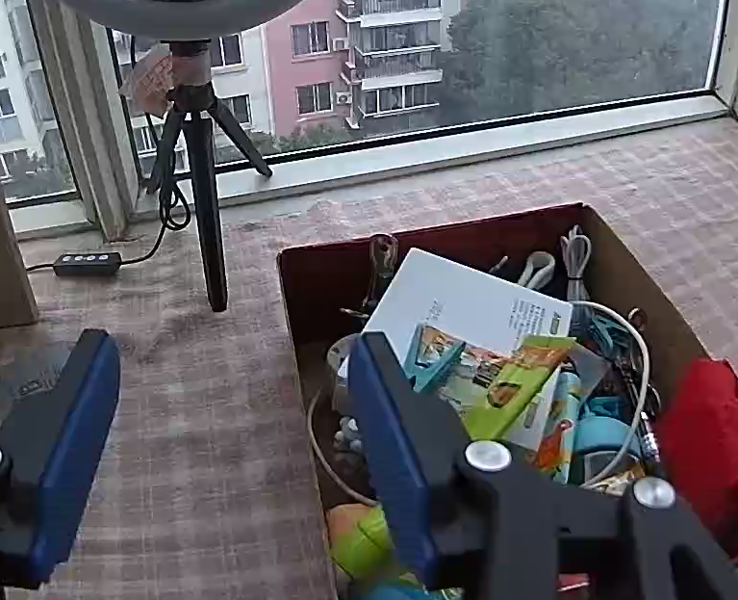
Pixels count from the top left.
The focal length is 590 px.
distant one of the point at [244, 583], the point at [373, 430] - the point at [244, 583]
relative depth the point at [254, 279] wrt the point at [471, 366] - 194 mm
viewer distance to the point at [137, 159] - 557 mm
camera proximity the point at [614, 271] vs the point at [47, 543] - the point at [47, 543]
